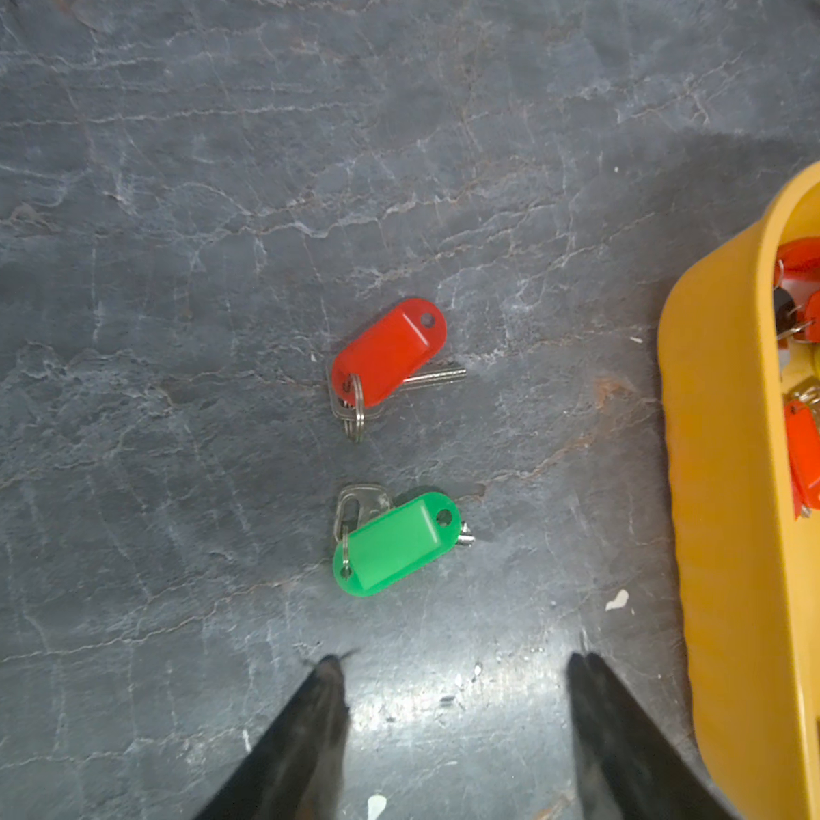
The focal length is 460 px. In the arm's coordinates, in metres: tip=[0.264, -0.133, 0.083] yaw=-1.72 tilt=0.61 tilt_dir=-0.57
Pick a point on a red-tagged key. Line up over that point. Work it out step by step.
Red-tagged key: at (400, 343)
Going straight down, the gripper lands at: (402, 580)
Offset right in the picture ≈ 0.000 m
Offset up in the picture ≈ 0.081 m
Picture right, in the arm's axes = (cos(yaw), sin(yaw)) = (cos(-1.72), sin(-1.72)) = (-0.149, -0.989)
Picture up, in the arm's axes = (-sin(yaw), cos(yaw)) = (0.989, -0.149)
Move = offset right × picture right + offset up × picture up = 0.000 × (-0.149, -0.989) + 0.081 × (0.989, -0.149) = (0.080, -0.012) m
Target = tip + move = (0.264, -0.133) + (0.080, -0.012) = (0.344, -0.145) m
Distance to move = √(0.080² + (-0.012)²) = 0.081 m
Lined up before moving (within 0.02 m)? 0.081 ≥ 0.02, so no
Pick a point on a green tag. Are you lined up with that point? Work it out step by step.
Green tag: at (414, 534)
Going straight down, the gripper lands at: (402, 580)
Offset right in the picture ≈ 0.005 m
Offset up in the picture ≈ 0.015 m
Picture right, in the arm's axes = (cos(yaw), sin(yaw)) = (cos(-1.72), sin(-1.72)) = (-0.149, -0.989)
Picture up, in the arm's axes = (-sin(yaw), cos(yaw)) = (0.989, -0.149)
Move = offset right × picture right + offset up × picture up = 0.005 × (-0.149, -0.989) + 0.015 × (0.989, -0.149) = (0.014, -0.007) m
Target = tip + move = (0.264, -0.133) + (0.014, -0.007) = (0.278, -0.140) m
Distance to move = √(0.014² + (-0.007)²) = 0.016 m
Lined up (within 0.02 m)? 0.016 < 0.02, so yes
